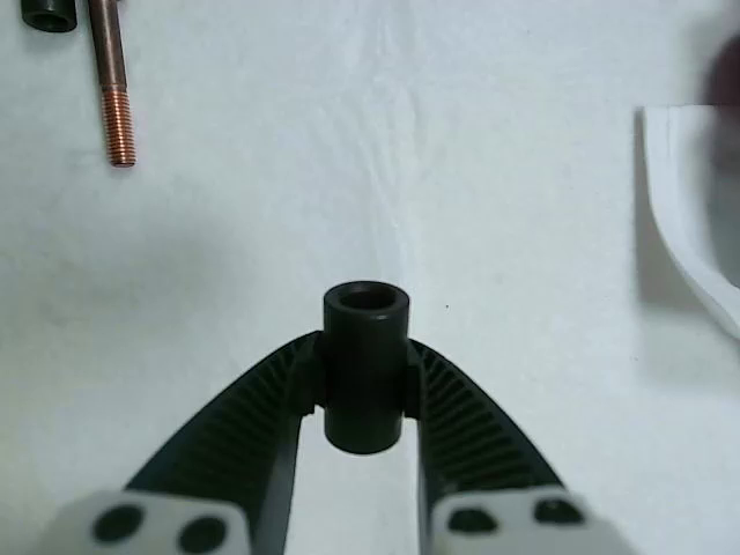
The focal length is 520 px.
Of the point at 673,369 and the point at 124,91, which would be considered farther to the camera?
the point at 673,369

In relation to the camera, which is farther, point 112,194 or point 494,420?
point 112,194

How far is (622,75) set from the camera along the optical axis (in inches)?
9.15

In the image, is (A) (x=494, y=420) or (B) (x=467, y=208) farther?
(B) (x=467, y=208)

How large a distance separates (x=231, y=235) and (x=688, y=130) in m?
0.206

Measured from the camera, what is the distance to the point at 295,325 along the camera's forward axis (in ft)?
0.689

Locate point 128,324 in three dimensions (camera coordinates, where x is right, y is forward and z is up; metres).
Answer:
(-0.097, 0.202, -0.018)

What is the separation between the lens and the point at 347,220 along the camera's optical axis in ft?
0.701

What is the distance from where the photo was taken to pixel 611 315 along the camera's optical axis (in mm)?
229

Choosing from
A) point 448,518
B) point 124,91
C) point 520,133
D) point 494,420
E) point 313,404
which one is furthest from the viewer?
point 520,133

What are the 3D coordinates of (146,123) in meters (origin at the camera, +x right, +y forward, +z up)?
(-0.092, 0.204, 0.060)

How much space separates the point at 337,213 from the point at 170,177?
0.217ft

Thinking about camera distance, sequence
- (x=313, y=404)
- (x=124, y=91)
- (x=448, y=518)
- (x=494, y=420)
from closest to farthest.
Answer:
1. (x=448, y=518)
2. (x=494, y=420)
3. (x=313, y=404)
4. (x=124, y=91)

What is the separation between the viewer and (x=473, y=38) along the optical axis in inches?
8.78

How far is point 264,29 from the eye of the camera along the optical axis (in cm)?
21.1

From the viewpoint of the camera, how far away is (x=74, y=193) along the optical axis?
20.0 cm

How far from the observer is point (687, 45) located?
0.237 metres

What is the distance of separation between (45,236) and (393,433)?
15.6cm

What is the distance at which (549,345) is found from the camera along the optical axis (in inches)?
8.83

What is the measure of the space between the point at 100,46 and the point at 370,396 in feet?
0.549

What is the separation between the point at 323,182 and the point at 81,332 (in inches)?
4.31

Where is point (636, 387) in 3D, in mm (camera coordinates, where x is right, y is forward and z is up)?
(112, 229, -48)
